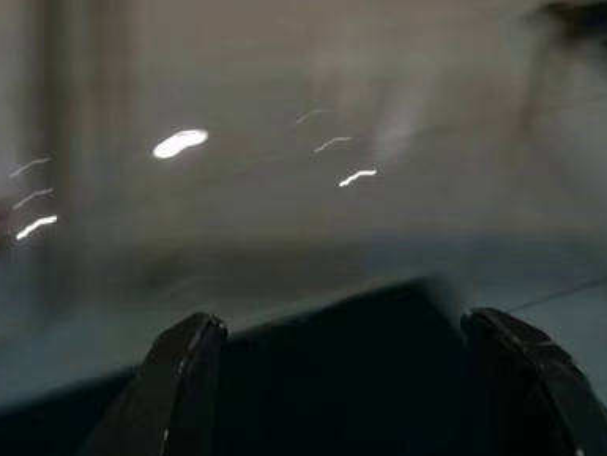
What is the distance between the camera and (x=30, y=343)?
1008 mm

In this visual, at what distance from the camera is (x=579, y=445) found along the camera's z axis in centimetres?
7.2

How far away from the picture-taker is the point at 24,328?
1029mm

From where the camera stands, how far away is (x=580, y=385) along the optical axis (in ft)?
0.312
